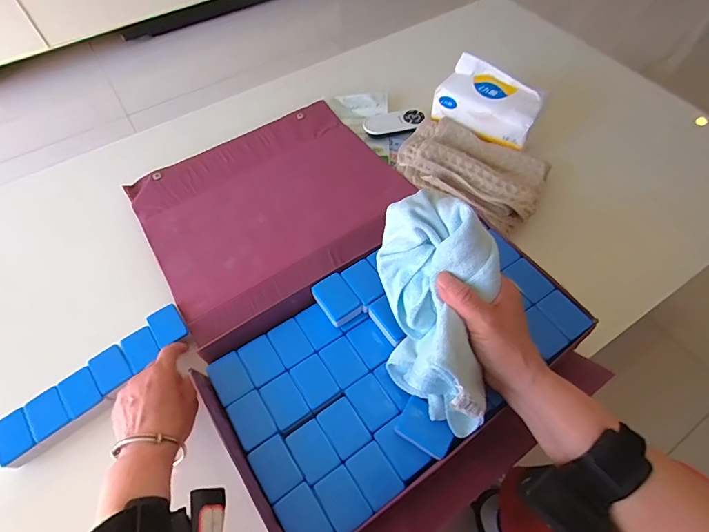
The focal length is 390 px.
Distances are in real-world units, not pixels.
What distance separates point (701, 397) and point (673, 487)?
3.449 ft

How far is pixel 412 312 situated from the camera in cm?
36.2

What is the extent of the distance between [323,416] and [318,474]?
0.052m

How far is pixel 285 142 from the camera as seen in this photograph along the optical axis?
670mm

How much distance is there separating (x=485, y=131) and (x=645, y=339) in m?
0.782

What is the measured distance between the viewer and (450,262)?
12.89 inches

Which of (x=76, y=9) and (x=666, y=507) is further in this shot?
(x=76, y=9)

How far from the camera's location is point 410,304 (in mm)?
367

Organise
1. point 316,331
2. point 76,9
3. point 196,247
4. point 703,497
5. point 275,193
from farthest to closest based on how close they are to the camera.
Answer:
point 76,9
point 275,193
point 196,247
point 316,331
point 703,497

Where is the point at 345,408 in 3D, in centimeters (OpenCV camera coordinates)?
(-0.9, 14.5, 39.3)

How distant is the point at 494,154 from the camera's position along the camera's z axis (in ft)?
2.097

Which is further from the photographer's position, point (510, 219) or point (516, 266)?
point (510, 219)

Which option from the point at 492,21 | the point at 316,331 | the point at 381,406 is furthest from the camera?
the point at 492,21

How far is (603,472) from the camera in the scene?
288mm

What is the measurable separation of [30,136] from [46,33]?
1.386 feet

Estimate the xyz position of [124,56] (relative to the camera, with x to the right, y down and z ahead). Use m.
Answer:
(-0.927, -0.844, 1.564)

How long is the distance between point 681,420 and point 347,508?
121.1 centimetres

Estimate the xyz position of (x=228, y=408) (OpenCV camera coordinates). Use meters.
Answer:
(-0.128, 0.145, 0.394)

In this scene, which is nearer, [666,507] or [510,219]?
[666,507]

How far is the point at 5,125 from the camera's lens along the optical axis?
5.068ft

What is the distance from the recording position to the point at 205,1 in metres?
1.612

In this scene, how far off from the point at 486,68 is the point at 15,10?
5.308 ft

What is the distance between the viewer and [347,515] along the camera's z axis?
1.128 ft
